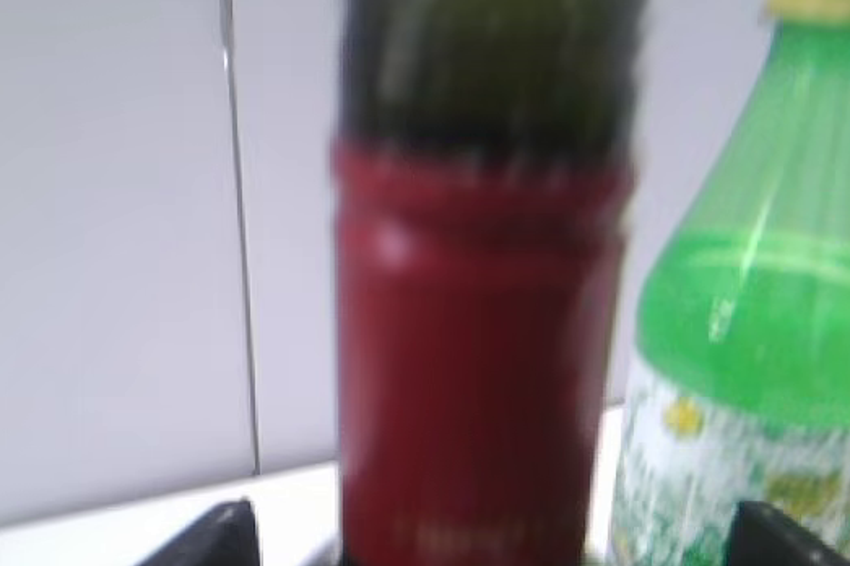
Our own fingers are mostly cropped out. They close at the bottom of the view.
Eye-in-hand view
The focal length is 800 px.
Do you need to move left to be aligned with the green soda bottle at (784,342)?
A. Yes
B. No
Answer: B
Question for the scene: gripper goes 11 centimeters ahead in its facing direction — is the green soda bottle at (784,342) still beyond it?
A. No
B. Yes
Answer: A
